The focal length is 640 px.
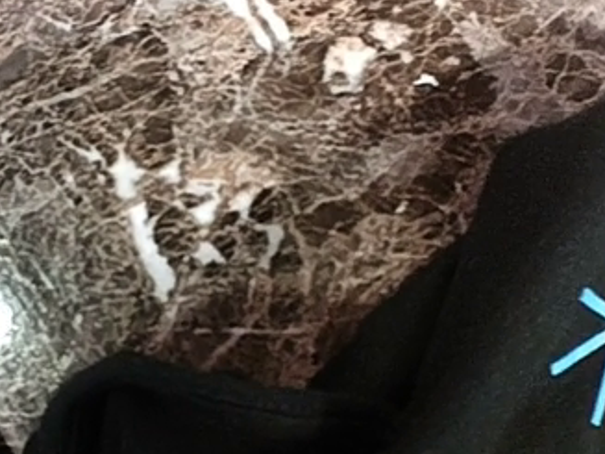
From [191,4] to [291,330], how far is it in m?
0.091

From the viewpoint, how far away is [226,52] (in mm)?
163

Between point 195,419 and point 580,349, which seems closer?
point 195,419

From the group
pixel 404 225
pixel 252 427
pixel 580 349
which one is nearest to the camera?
pixel 252 427

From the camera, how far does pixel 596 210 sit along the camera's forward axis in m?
0.145

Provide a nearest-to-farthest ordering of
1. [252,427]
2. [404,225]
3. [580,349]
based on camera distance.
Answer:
[252,427], [580,349], [404,225]

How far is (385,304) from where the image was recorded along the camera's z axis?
0.161 metres

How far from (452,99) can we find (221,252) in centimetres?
7.6

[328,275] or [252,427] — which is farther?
[328,275]

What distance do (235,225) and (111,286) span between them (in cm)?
3.6

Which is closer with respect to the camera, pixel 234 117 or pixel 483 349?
pixel 483 349

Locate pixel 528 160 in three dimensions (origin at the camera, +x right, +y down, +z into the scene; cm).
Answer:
(5.6, -1.6, 15.1)

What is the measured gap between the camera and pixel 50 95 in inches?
6.18

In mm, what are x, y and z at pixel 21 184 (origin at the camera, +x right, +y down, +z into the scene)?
(-74, -12, 156)

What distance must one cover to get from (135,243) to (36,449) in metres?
0.058

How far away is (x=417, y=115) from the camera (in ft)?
0.557

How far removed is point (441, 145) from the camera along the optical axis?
0.171 m

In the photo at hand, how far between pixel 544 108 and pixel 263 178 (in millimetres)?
85

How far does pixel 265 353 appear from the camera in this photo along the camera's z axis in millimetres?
164

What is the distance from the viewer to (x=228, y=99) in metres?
0.163

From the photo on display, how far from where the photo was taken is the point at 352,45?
0.168 m

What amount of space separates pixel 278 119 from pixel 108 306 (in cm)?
6.6

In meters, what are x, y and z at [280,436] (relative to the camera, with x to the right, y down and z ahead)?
(-0.003, 0.040, 0.119)
